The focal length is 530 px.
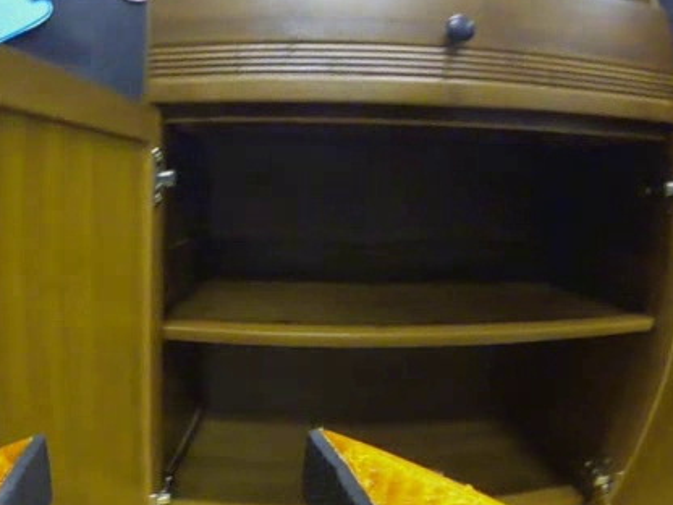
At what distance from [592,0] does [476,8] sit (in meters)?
0.141

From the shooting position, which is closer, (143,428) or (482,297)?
(143,428)

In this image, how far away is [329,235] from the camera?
0.785m

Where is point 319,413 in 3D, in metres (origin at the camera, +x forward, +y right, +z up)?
(0.797, -0.015, -0.291)

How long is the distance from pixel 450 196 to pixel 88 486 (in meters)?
0.673

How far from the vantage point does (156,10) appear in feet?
1.248

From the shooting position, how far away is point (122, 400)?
1.154ft

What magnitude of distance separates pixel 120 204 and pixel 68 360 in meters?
0.128

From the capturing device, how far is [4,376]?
0.203 m

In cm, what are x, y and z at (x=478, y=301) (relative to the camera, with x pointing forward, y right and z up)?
(57.3, 16.3, -6.4)

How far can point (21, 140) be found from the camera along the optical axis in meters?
0.209

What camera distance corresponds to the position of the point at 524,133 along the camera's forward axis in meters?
0.458

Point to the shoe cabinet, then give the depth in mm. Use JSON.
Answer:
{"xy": [405, 67], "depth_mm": 404}

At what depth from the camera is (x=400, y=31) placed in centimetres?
40.3

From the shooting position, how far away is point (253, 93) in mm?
392

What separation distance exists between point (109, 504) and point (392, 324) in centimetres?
29.6

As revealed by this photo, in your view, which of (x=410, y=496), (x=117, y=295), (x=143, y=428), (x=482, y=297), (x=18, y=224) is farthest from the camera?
(x=482, y=297)
